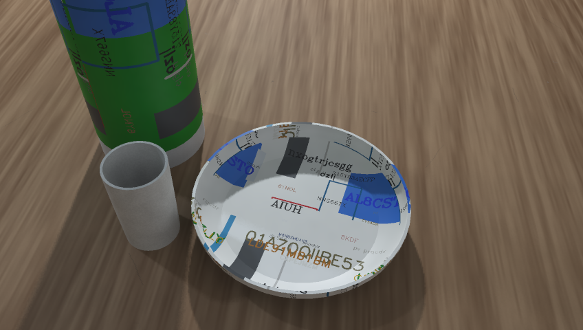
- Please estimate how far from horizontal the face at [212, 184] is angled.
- Approx. 42°
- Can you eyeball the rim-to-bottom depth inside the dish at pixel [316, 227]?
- Approx. 0.6 in
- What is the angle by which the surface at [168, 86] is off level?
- Approx. 90°
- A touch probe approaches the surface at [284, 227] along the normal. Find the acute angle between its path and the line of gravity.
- Approx. 0°
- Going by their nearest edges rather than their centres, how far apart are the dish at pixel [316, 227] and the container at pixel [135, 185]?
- Approx. 0.3 in
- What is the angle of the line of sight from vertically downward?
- Approx. 43°
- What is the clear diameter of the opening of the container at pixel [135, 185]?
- Approx. 1.2 in
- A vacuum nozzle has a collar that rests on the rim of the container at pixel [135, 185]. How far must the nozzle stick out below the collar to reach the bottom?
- Approx. 2.0 in
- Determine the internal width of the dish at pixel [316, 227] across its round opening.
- Approx. 4.5 in
